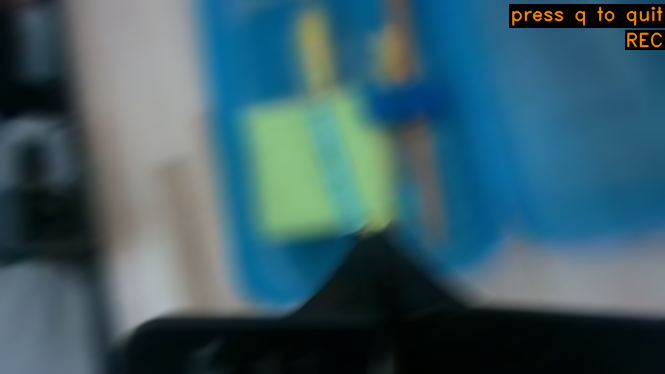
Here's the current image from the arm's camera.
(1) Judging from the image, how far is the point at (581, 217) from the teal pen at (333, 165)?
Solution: About 13.6 centimeters, straight-line.
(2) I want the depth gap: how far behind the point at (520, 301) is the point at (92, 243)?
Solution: by 6.1 centimeters
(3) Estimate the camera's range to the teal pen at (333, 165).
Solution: It's roughly 18.8 centimeters from the lens.
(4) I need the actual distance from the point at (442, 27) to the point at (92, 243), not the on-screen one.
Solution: Roughly 28.1 centimeters.
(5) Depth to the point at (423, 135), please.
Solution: The depth is 19.9 centimeters.
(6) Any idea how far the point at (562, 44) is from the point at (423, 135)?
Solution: About 9.4 centimeters.
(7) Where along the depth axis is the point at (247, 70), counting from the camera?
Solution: It's 23.5 centimeters away.
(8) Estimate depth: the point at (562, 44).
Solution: It's 19.0 centimeters away.
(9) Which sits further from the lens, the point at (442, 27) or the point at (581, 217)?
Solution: The point at (442, 27) is further.
